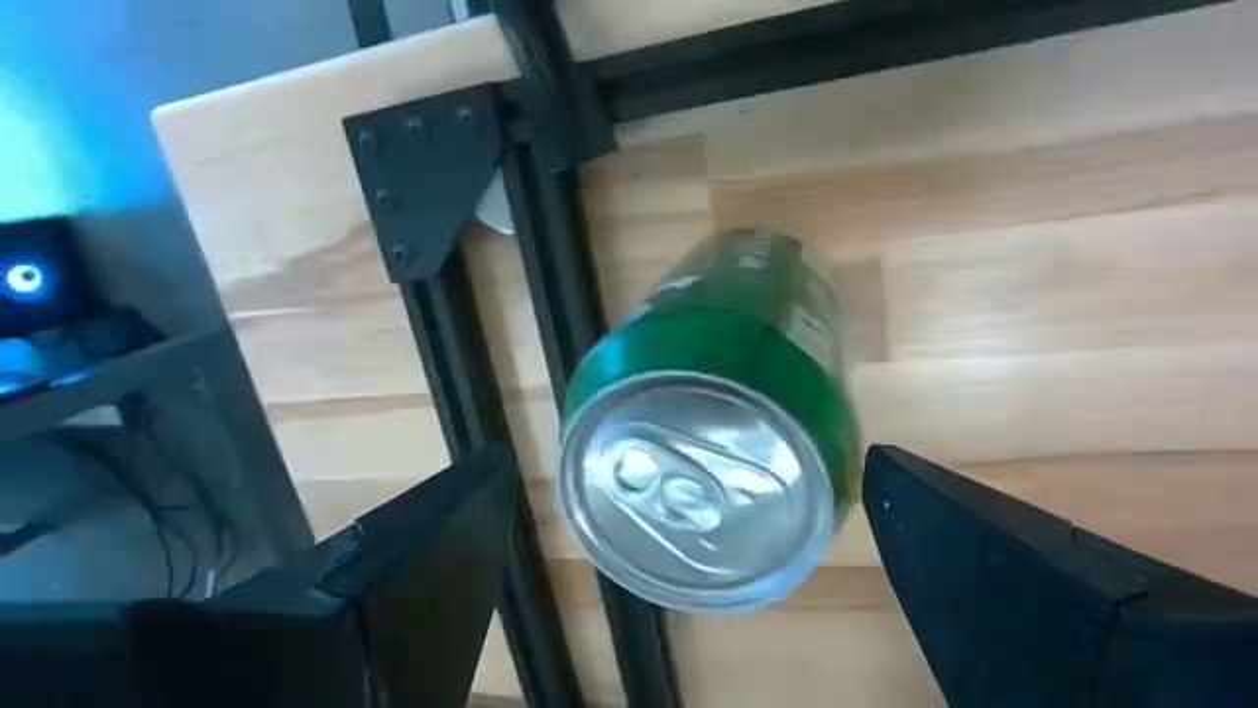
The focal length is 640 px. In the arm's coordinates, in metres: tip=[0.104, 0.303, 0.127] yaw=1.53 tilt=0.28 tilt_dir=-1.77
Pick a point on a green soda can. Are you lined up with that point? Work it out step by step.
Green soda can: pixel (710, 463)
Where the gripper would land: (693, 471)
Offset right in the picture ≈ 0.004 m
Offset up in the picture ≈ 0.004 m
Picture right, in the arm's axes = (cos(yaw), sin(yaw)) = (cos(1.53), sin(1.53)) = (0.041, 0.999)
Picture up, in the arm's axes = (-sin(yaw), cos(yaw)) = (-0.999, 0.041)
Move = offset right × picture right + offset up × picture up = 0.004 × (0.041, 0.999) + 0.004 × (-0.999, 0.041) = (-0.004, 0.004) m
New position = tip + move = (0.104, 0.303) + (-0.004, 0.004) = (0.100, 0.307) m
Distance to move = √((-0.004)² + 0.004²) = 0.006 m
Lined up (within 0.02 m)? 0.006 < 0.02, so yes
